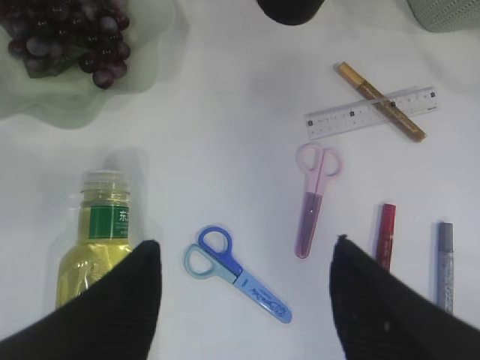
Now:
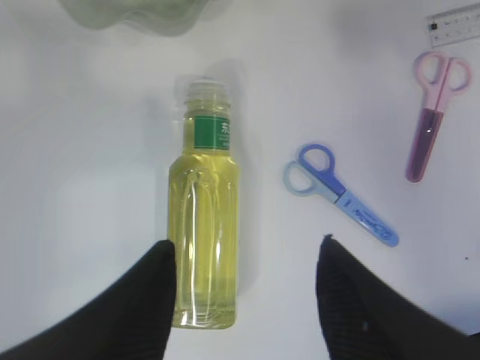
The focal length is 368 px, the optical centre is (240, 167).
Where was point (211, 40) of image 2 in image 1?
[112, 130]
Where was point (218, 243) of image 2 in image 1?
hidden
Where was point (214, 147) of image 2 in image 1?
[111, 236]
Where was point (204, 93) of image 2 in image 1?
[101, 183]
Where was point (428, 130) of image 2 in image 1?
[311, 211]
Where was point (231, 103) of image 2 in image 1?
[130, 191]
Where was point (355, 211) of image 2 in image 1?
[251, 291]
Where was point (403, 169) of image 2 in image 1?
[293, 246]
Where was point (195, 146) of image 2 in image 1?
[90, 236]
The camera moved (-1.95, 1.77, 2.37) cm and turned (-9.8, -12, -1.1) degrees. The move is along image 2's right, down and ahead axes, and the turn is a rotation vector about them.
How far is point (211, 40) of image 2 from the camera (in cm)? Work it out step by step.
Match in image 1: (112, 130)
Lens distortion: small
With the camera's turn undone = (112, 130) rotated by (9.8, 12, 1.1) degrees = (192, 66)
Shift in y = 66 - 40 = 26 px
Pixels from centre = 66 - 167 = -101 px
Depth = (focal length * move down - pixels from centre * move ahead) / shift = (368 * 1.77 - (-101) * 2.37) / 26 = (651.36 - (-239.37)) / 26 = 890.73 / 26 = 34.3 cm
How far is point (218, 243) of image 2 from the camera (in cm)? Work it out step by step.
Match in image 1: hidden, so can't triangulate
Depth by eye ~ 29.8 cm
